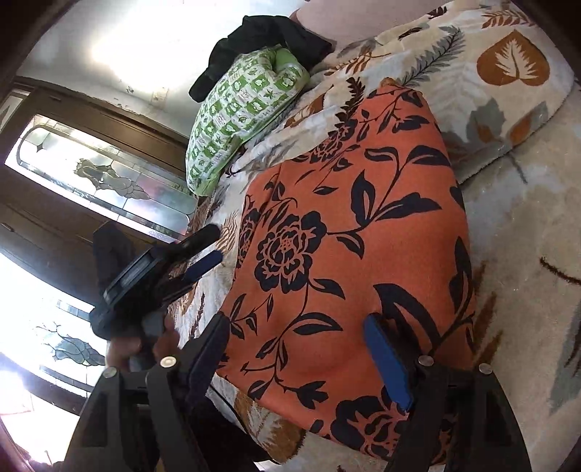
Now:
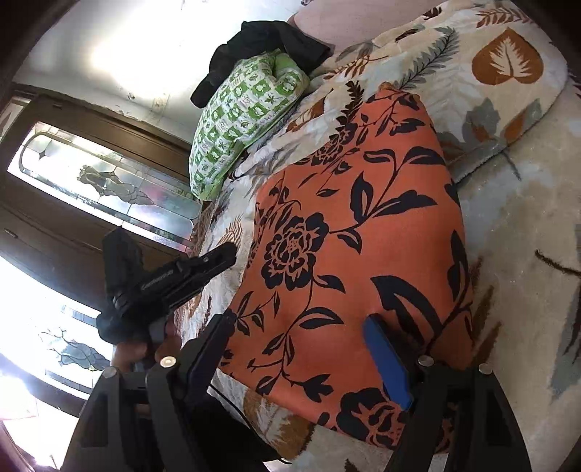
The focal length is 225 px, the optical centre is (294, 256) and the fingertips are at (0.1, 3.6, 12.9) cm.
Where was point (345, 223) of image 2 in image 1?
[344, 224]
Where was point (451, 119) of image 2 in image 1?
[456, 118]
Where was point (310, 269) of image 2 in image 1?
[306, 272]
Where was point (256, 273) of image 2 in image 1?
[249, 273]
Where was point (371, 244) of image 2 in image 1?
[372, 249]
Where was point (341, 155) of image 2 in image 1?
[341, 152]
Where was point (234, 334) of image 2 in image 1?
[230, 337]
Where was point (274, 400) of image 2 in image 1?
[266, 405]
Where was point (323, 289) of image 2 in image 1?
[320, 294]
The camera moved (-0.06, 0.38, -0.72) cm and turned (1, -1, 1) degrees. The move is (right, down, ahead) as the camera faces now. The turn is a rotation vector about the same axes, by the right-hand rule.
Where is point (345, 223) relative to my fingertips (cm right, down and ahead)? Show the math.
Match in image 1: (344, 224)
Lens distortion: small
Corrected for the turn = (344, 224) rotated by (-1, 1, -1) degrees = (347, 227)
Shift in y = 227 − 223 = 4 px, too small to triangulate
Depth ≈ 15.2 cm
Right of the camera = (x − centre x) × depth / focal length = (345 − 294) × 15.2 / 225 = 3.4 cm
Down from the camera = (y − centre y) × depth / focal length = (223 − 256) × 15.2 / 225 = -2.2 cm
Offset = (right, down, depth) − fingertips = (3.4, -2.2, 15.2) − (0.1, 3.6, 12.9) = (3.3, -5.8, 2.3) cm
Between the fingers? no
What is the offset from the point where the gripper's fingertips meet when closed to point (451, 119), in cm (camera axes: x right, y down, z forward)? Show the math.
Match in image 1: (456, 118)
Lens distortion: too large to triangulate
Depth ≈ 15.4 cm
Right of the camera ≈ 16.0 cm
Down from the camera ≈ -14.0 cm
Offset = (right, down, depth) − fingertips = (16.0, -14.0, 15.4) − (0.1, 3.6, 12.9) = (15.9, -17.6, 2.5) cm
Between the fingers? no
